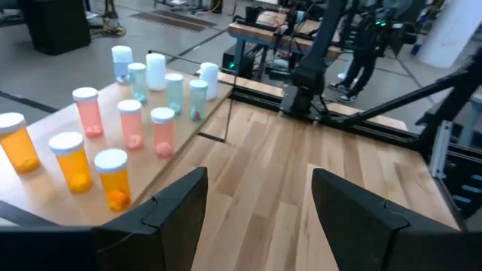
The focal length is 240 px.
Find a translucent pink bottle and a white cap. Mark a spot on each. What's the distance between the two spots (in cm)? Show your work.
Translucent pink bottle: pixel (161, 113), depth ≈ 28.2 cm
White cap: pixel (111, 158), depth ≈ 21.5 cm
Gap in the image plane ≈ 5.2 cm
Depth gap = 28.2 − 21.5 = 6.7 cm
Straight-line distance = √(gap in the image plane² + depth gap²) = √(5.2² + 6.7²) = 8.5 cm
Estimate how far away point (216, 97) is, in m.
0.47
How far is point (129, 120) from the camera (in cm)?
29.1
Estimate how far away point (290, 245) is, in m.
0.40
